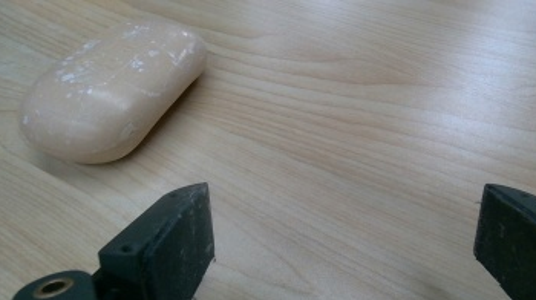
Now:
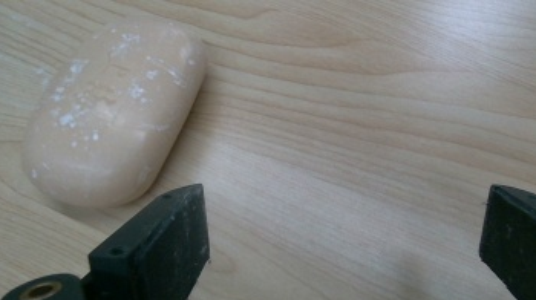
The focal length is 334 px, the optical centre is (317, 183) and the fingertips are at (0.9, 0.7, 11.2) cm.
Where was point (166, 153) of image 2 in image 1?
[152, 121]
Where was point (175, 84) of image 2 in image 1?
[172, 64]
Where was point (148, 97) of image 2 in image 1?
[146, 68]
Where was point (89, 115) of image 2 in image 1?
[89, 76]
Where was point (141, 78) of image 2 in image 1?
[143, 55]
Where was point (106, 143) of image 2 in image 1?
[98, 97]
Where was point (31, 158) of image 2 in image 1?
[26, 107]
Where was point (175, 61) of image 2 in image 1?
[176, 47]
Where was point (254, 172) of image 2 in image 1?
[237, 150]
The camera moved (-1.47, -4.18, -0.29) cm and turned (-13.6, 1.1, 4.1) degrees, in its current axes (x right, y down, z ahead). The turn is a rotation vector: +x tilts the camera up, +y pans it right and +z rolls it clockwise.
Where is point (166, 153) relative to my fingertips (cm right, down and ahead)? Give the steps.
Match in image 1: (152, 121)
Lens distortion: small
With the camera's turn undone = (152, 121) rotated by (13.6, -1.1, -4.1) degrees = (124, 46)
Parallax in y = 46 - 153 = -107 px
Pixels from centre = 46 - 183 = -137 px
Depth = (focal length * move down - pixels from centre * move ahead) / parallax = (334 * (-4.18) - (-137) * (-0.29)) / (-107) = (-1396.12 - 39.73) / (-107) = -1435.85 / (-107) = 13.4 cm
Right of the camera = (x - centre x) * depth / focal length = (166 - 317) * 13.4 / 334 = -6.1 cm
Down from the camera = (y - centre y) * depth / focal length = (153 - 183) * 13.4 / 334 = -1.2 cm
Offset = (right, down, depth) - fingertips = (-6.1, -1.2, 13.4) - (0.9, 0.7, 11.2) = (-7.0, -1.9, 2.2) cm
Between the fingers? no
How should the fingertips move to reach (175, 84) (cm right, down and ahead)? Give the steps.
Match in image 1: (172, 64)
Lens distortion: small
With the camera's turn undone = (172, 64) rotated by (13.6, -1.1, -4.1) degrees = (134, -24)
Parallax in y = -24 - 84 = -108 px
Pixels from centre = -24 - 183 = -207 px
Depth = (focal length * move down - pixels from centre * move ahead) / parallax = (334 * (-4.18) - (-207) * (-0.29)) / (-108) = (-1396.12 - 60.03) / (-108) = -1456.15 / (-108) = 13.5 cm
Right of the camera = (x - centre x) * depth / focal length = (175 - 317) * 13.5 / 334 = -5.7 cm
Down from the camera = (y - centre y) * depth / focal length = (84 - 183) * 13.5 / 334 = -4.0 cm
Offset = (right, down, depth) - fingertips = (-5.7, -4.0, 13.5) - (0.9, 0.7, 11.2) = (-6.6, -4.7, 2.3) cm
Between the fingers? no
